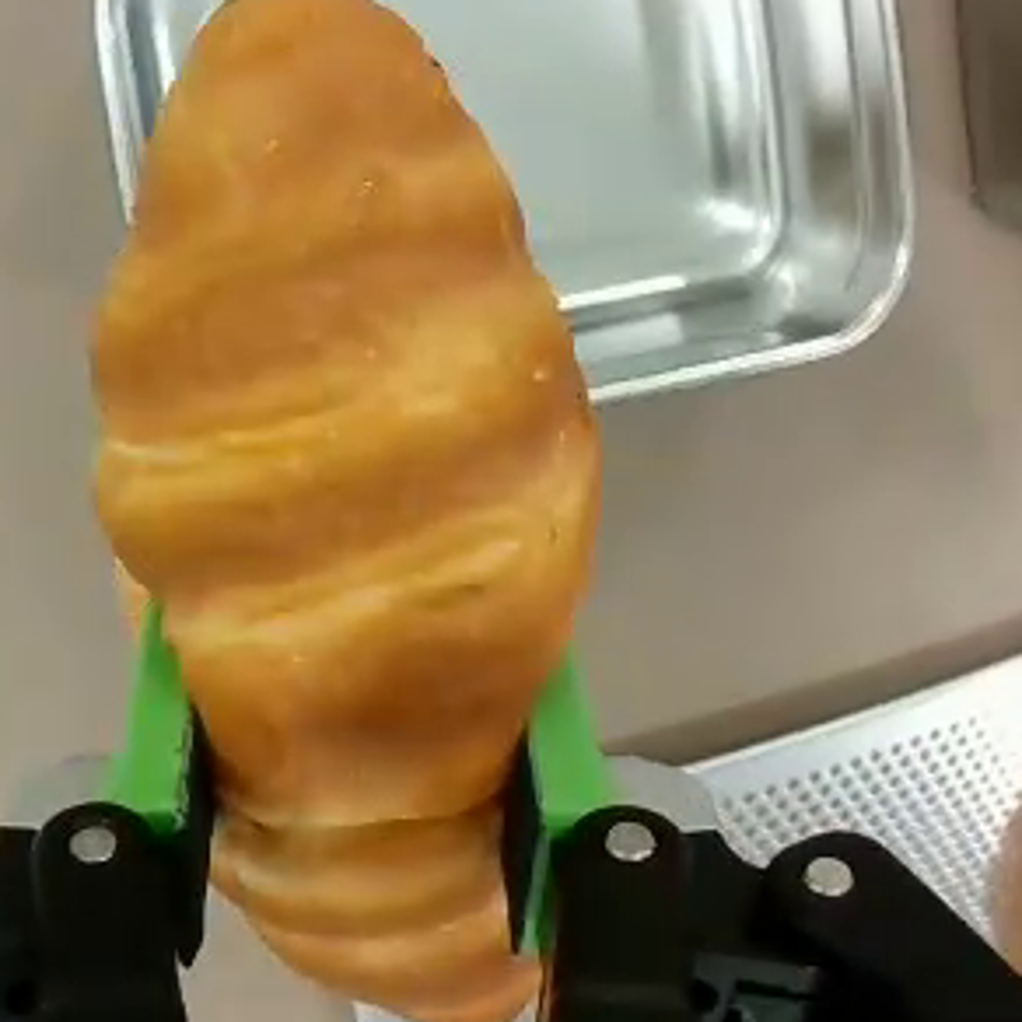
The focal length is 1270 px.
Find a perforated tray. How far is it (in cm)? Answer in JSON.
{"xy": [953, 775], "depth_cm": 39.9}
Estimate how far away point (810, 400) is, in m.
0.360
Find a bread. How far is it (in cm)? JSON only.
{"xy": [344, 481], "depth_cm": 11.4}
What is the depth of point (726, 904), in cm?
10.0
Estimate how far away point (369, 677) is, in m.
0.114
